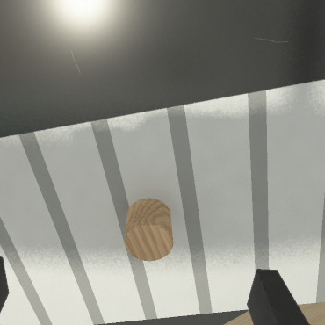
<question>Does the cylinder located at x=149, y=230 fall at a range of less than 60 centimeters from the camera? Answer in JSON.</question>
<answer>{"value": true}</answer>
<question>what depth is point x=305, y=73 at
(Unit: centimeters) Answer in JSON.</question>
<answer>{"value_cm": 25.0}</answer>
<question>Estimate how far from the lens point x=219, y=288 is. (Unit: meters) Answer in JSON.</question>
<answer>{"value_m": 0.351}</answer>
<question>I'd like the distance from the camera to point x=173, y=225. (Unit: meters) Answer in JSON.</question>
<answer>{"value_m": 0.310}</answer>
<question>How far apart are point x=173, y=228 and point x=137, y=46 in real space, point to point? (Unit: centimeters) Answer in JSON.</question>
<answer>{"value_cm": 16.1}</answer>
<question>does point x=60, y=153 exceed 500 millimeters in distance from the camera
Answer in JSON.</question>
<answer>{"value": false}</answer>
